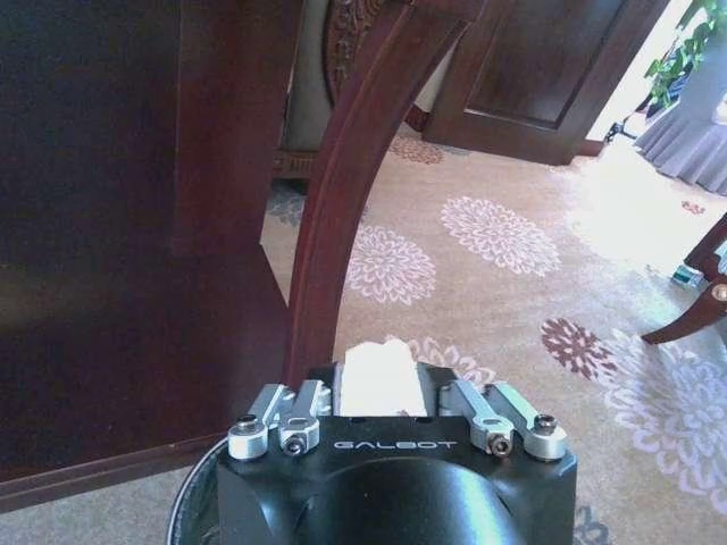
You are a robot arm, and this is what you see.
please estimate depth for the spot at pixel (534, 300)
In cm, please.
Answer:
Roughly 128.7 centimetres.
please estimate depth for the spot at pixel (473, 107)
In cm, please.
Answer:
Roughly 198.4 centimetres.
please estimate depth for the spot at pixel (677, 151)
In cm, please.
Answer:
Roughly 277.2 centimetres.
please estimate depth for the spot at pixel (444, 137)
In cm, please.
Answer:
Roughly 204.1 centimetres.
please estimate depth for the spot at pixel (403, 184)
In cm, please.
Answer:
Roughly 162.7 centimetres.
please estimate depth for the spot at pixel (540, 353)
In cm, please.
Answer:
Roughly 111.1 centimetres.
